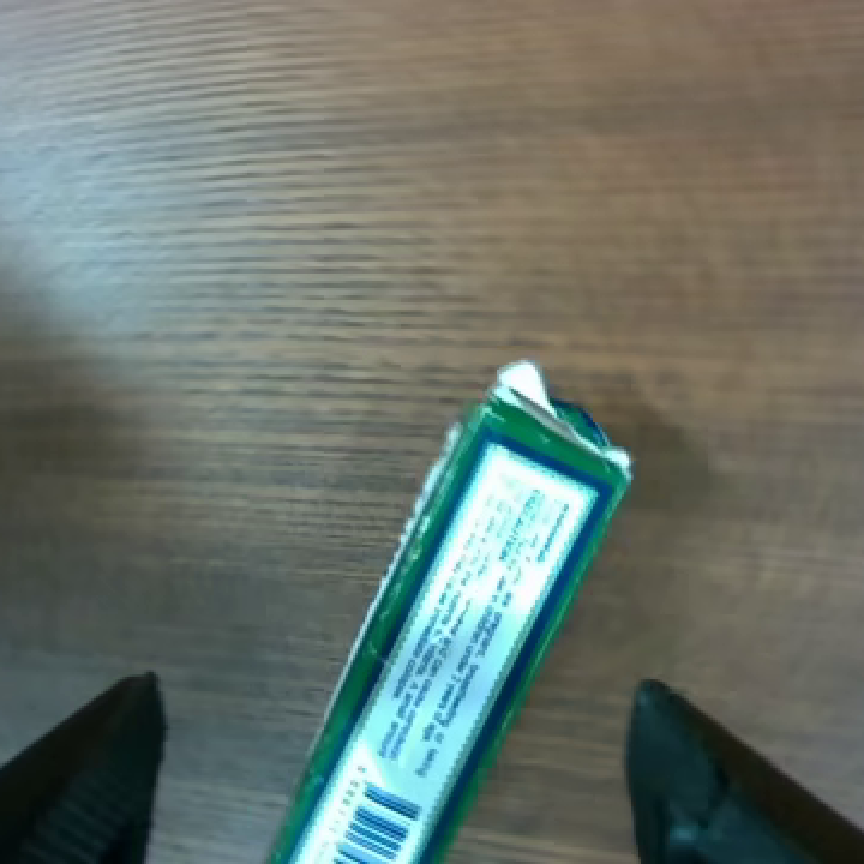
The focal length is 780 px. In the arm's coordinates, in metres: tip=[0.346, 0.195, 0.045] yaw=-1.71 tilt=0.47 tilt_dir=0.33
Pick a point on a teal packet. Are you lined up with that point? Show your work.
Teal packet: pixel (526, 483)
Spot straight below the gripper: (434, 648)
Gap right in the picture ≈ 0.014 m
Gap up in the picture ≈ 0.026 m
Picture right, in the arm's axes = (cos(yaw), sin(yaw)) = (cos(-1.71), sin(-1.71)) = (-0.139, -0.990)
Picture up, in the arm's axes = (-sin(yaw), cos(yaw)) = (0.990, -0.139)
Move = gap right * picture right + gap up * picture up = 0.014 * (-0.139, -0.990) + 0.026 * (0.990, -0.139) = (0.024, -0.017) m
Target = tip + move = (0.346, 0.195) + (0.024, -0.017) = (0.370, 0.178) m
Length of the move = sqrt(0.024^2 + (-0.017)^2) = 0.029 m
Lined up (within 0.02 m)? 0.029 >= 0.02, so no
